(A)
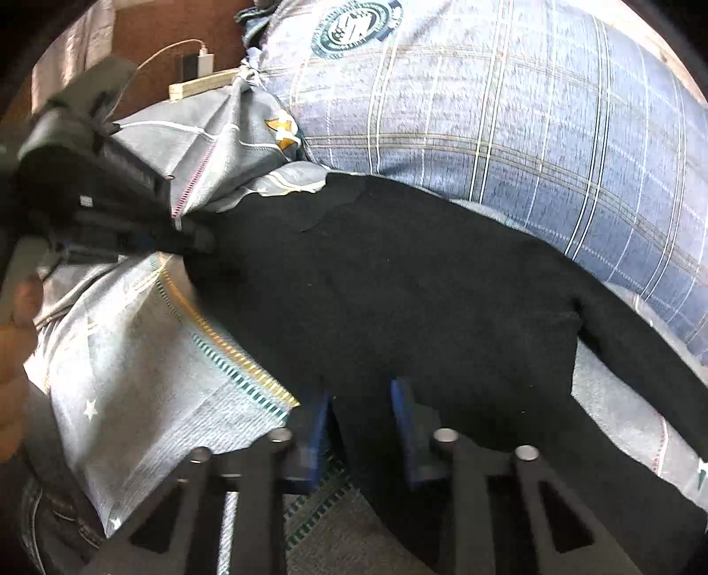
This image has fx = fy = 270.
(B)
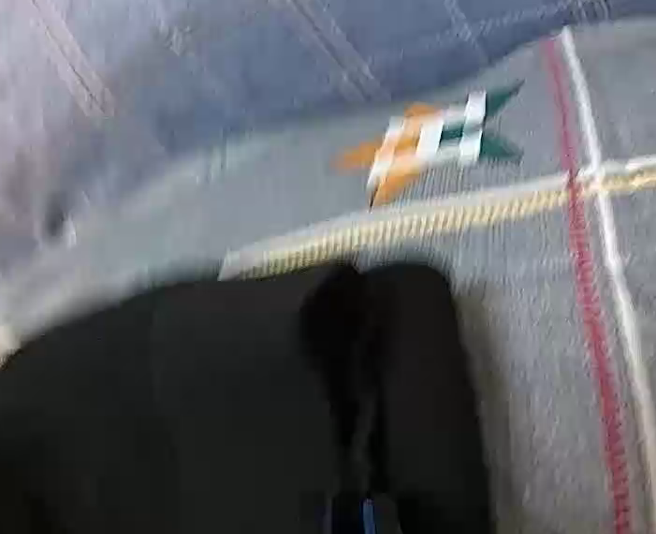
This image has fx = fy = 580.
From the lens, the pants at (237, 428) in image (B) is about 13.5 cm away.
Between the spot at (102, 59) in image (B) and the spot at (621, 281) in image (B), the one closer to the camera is the spot at (621, 281) in image (B).
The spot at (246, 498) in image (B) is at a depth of 13.0 cm.
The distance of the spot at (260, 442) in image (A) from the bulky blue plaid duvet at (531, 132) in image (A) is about 39.7 cm.
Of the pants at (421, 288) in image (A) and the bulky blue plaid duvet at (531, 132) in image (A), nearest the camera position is the pants.
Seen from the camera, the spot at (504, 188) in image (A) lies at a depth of 29.2 cm.
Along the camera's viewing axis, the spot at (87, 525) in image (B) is 15.0 cm out.
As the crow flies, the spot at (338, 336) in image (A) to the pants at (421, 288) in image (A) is 6.6 cm.
